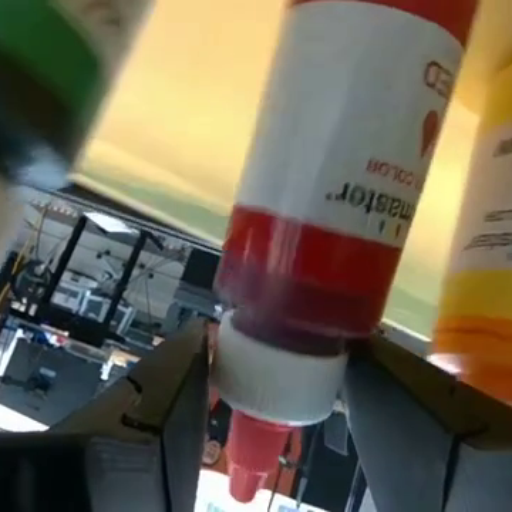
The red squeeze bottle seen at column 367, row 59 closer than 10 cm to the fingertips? yes
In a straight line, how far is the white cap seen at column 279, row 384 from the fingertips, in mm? 23 mm
